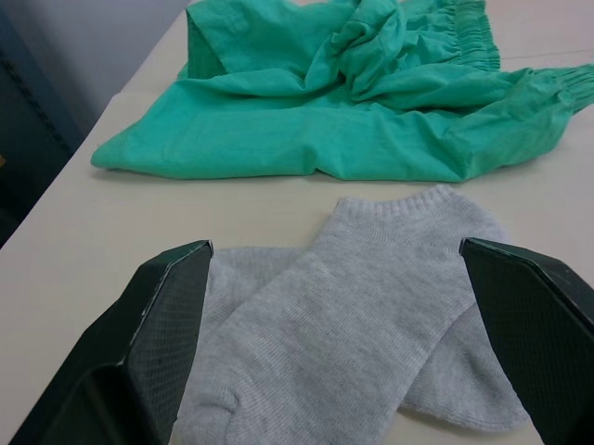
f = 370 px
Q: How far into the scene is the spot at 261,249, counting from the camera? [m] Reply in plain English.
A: The distance between the lens and the spot at 261,249 is 0.206 meters.
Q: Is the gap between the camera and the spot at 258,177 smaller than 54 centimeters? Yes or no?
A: yes
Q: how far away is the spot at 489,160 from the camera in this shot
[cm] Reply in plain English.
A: The range from the camera to the spot at 489,160 is 22.7 centimeters.
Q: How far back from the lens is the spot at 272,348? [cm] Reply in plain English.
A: The camera is separated from the spot at 272,348 by 15.3 centimeters.
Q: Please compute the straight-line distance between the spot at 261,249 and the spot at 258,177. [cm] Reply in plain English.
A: The vector from the spot at 261,249 to the spot at 258,177 has a length of 7.9 centimeters.
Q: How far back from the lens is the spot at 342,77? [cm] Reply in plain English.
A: From where the picture was taken, the spot at 342,77 is about 33.0 centimeters away.
